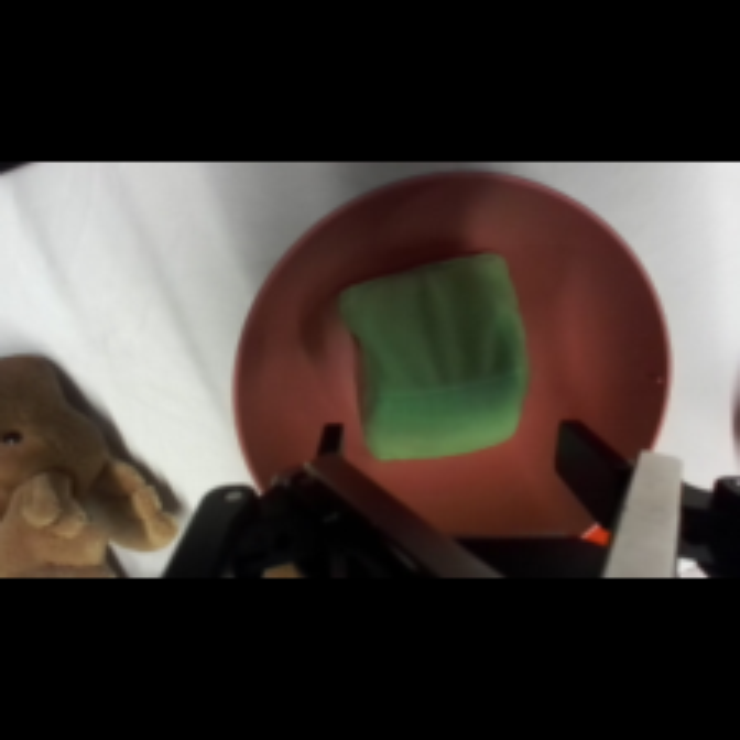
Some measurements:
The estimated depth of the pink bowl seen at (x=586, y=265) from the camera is 16 centimetres.
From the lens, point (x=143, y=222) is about 19 centimetres away.
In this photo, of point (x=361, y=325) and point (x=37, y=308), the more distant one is point (x=37, y=308).
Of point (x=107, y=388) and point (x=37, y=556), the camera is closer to point (x=37, y=556).
